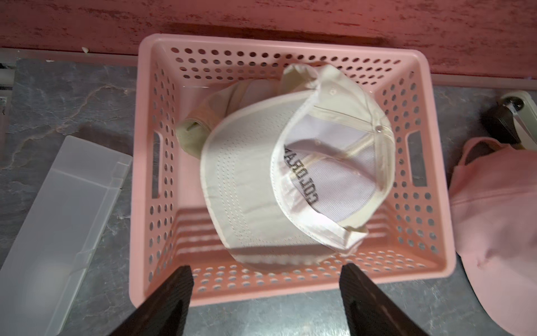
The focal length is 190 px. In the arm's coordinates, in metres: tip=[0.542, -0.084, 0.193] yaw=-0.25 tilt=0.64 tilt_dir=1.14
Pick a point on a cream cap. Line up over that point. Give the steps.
Cream cap: pixel (261, 189)
Spot straight below the gripper: (252, 231)
Error right in the picture ~ 0.009 m
Error up in the picture ~ 0.045 m
Picture right, in the arm's axes = (cos(yaw), sin(yaw)) = (cos(-0.25), sin(-0.25)) = (0.969, -0.247)
Picture up, in the arm's axes = (-sin(yaw), cos(yaw)) = (0.247, 0.969)
Move = error right * picture right + error up * picture up = 0.009 * (0.969, -0.247) + 0.045 * (0.247, 0.969) = (0.020, 0.041) m
Target = tip + move = (0.542, -0.084) + (0.020, 0.041) = (0.562, -0.043) m
Length of the move = sqrt(0.020**2 + 0.041**2) = 0.046 m
Lined up before moving (within 0.02 m)? 0.046 >= 0.02, so no
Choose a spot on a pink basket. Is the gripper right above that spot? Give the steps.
Pink basket: pixel (290, 291)
Spot straight below the gripper: (252, 231)
Error right in the picture ~ 0.036 m
Error up in the picture ~ -0.049 m
Picture right, in the arm's axes = (cos(yaw), sin(yaw)) = (cos(-0.25), sin(-0.25)) = (0.969, -0.247)
Picture up, in the arm's axes = (-sin(yaw), cos(yaw)) = (0.247, 0.969)
Move = error right * picture right + error up * picture up = 0.036 * (0.969, -0.247) + (-0.049) * (0.247, 0.969) = (0.023, -0.056) m
Target = tip + move = (0.542, -0.084) + (0.023, -0.056) = (0.565, -0.140) m
Length of the move = sqrt(0.023**2 + (-0.056)**2) = 0.061 m
Lined up (within 0.02 m)? 0.061 >= 0.02, so no
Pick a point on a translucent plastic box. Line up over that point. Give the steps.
Translucent plastic box: pixel (58, 218)
Spot straight below the gripper: (252, 231)
Error right in the picture ~ -0.223 m
Error up in the picture ~ 0.015 m
Picture right, in the arm's axes = (cos(yaw), sin(yaw)) = (cos(-0.25), sin(-0.25)) = (0.969, -0.247)
Picture up, in the arm's axes = (-sin(yaw), cos(yaw)) = (0.247, 0.969)
Move = error right * picture right + error up * picture up = -0.223 * (0.969, -0.247) + 0.015 * (0.247, 0.969) = (-0.212, 0.070) m
Target = tip + move = (0.542, -0.084) + (-0.212, 0.070) = (0.330, -0.014) m
Length of the move = sqrt((-0.212)**2 + 0.070**2) = 0.223 m
Lined up before moving (within 0.02 m)? 0.223 >= 0.02, so no
